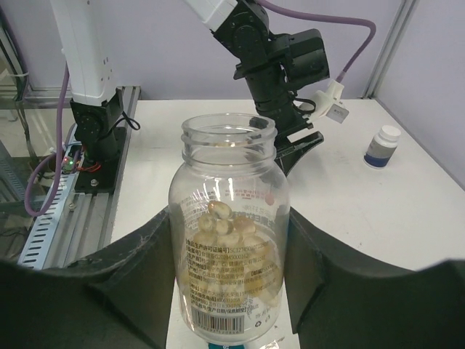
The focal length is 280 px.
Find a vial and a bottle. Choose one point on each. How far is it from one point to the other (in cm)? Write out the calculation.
Vial: at (383, 145), depth ≈ 58.4 cm
Bottle: at (229, 207), depth ≈ 10.4 cm
Gap across the image ≈ 32.1 cm
Depth gap = 58.4 − 10.4 = 48.0 cm
Straight-line distance = √(gap across the image² + depth gap²) = √(32.1² + 48.0²) = 57.7 cm
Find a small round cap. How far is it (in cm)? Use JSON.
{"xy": [391, 134], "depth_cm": 57.1}
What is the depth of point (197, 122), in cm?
11.1
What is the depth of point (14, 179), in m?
0.960
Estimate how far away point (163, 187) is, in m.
0.536
